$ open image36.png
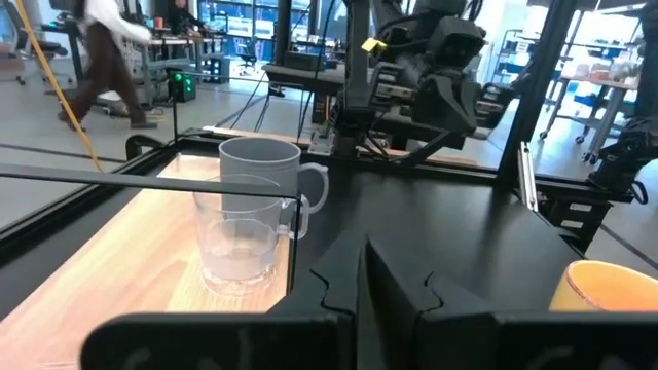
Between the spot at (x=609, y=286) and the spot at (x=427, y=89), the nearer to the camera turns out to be the spot at (x=609, y=286).
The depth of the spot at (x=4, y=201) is 1.902 meters.
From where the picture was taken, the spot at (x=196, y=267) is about 0.307 meters away.
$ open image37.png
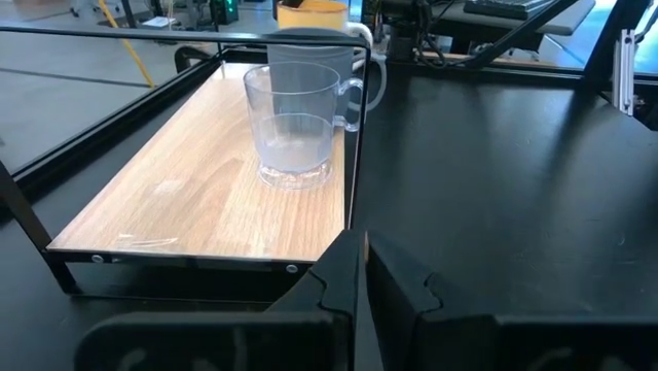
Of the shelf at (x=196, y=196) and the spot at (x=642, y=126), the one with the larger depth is the spot at (x=642, y=126).
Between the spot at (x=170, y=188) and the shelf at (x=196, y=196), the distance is 0.027 meters.
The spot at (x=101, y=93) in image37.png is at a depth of 2.528 meters.
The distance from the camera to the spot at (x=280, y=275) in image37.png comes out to 0.259 meters.
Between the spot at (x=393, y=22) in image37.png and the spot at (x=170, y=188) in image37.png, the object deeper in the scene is the spot at (x=393, y=22) in image37.png.
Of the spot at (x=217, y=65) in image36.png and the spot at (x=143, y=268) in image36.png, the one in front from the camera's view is the spot at (x=143, y=268) in image36.png.
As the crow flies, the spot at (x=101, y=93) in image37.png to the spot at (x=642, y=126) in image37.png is 3.088 meters.
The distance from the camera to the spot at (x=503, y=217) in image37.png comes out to 0.306 meters.
